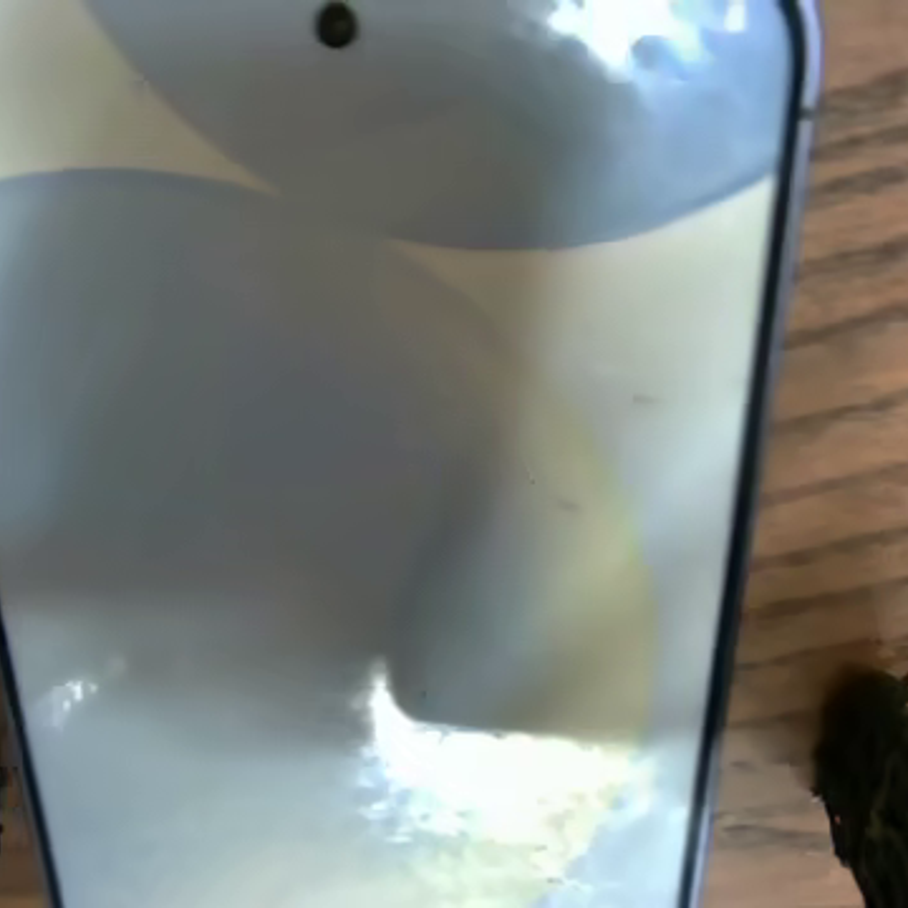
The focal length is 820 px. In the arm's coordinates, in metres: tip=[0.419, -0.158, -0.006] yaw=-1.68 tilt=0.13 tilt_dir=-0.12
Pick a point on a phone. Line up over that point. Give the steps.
Phone: pixel (412, 808)
Going straight down, the gripper lands at: (380, 745)
Error right in the image ≈ 0.003 m
Error up in the image ≈ -0.003 m
Image right, in the arm's axes = (cos(yaw), sin(yaw)) = (cos(-1.68), sin(-1.68)) = (-0.109, -0.994)
Image up, in the arm's axes = (-sin(yaw), cos(yaw)) = (0.994, -0.109)
Move = error right × image right + error up × image up = 0.003 × (-0.109, -0.994) + (-0.003) × (0.994, -0.109) = (-0.003, -0.003) m
Target = tip + move = (0.419, -0.158) + (-0.003, -0.003) = (0.416, -0.161) m
Length of the move = √((-0.003)² + (-0.003)²) = 0.004 m
Already lined up (within 0.02 m)? 0.004 < 0.02, so yes
